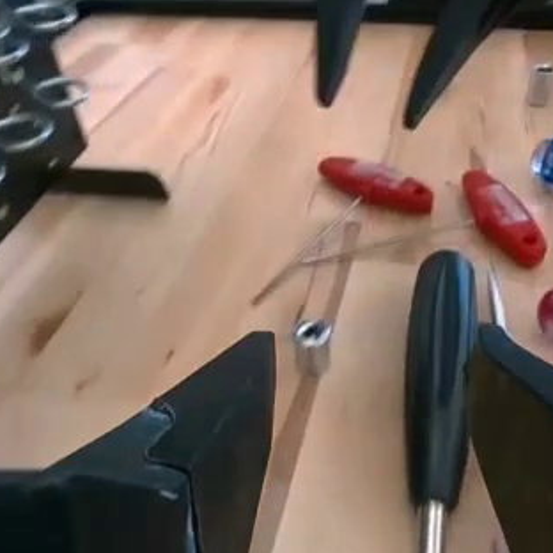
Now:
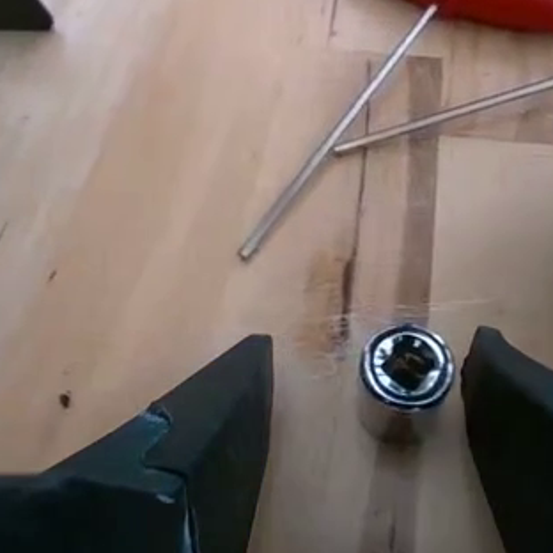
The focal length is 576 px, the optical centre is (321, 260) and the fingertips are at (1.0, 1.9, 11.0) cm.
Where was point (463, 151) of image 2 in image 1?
[363, 266]
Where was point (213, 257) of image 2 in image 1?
[240, 303]
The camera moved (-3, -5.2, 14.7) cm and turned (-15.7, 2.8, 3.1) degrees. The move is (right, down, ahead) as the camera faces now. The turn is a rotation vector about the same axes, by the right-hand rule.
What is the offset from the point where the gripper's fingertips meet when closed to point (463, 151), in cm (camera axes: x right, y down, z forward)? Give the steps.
In image 1: (363, 266)
Lens distortion: small
Without the rotation = (363, 266) rotated by (15.7, -2.8, -3.1) degrees = (331, 103)
Disparity in x = 331 − 463 = -132 px
Pixels from centre = 331 − 321 = 10 px
Depth = (focal length × move right − pixels from centre × move ahead) ÷ disparity = (576 × (-3) − 10 × 14.7) ÷ (-132) = (-1728 − 147) ÷ (-132) = -1875 ÷ (-132) = 14.2 cm
Right of the camera = (x − centre x) × depth ÷ focal length = (463 − 321) × 14.2 ÷ 576 = 3.5 cm
Down from the camera = (y − centre y) × depth ÷ focal length = (151 − 260) × 14.2 ÷ 576 = -2.7 cm
From the fingertips = (right, down, depth) − fingertips = (3.5, -2.7, 14.2) − (1.0, 1.9, 11.0) = (2.5, -4.6, 3.2) cm
Would closing now pinch that exact spot? no
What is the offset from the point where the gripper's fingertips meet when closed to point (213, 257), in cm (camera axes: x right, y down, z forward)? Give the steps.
In image 1: (240, 303)
Lens distortion: small
Without the rotation = (240, 303) rotated by (15.7, -2.8, -3.1) degrees = (207, 149)
Disparity in y = 149 − 257 = -108 px
Pixels from centre = 149 − 260 = -111 px
Depth = (focal length × move down − pixels from centre × move ahead) ÷ disparity = (576 × (-5.2) − (-111) × 14.7) ÷ (-108) = (-2995.2 − (-1631.7)) ÷ (-108) = -1363.5 ÷ (-108) = 12.6 cm
Right of the camera = (x − centre x) × depth ÷ focal length = (213 − 321) × 12.6 ÷ 576 = -2.4 cm
Down from the camera = (y − centre y) × depth ÷ focal length = (257 − 260) × 12.6 ÷ 576 = -0.1 cm
From the fingertips = (right, down, depth) − fingertips = (-2.4, -0.1, 12.6) − (1.0, 1.9, 11.0) = (-3.4, -2.0, 1.6) cm
Would closing now pinch that exact spot? no
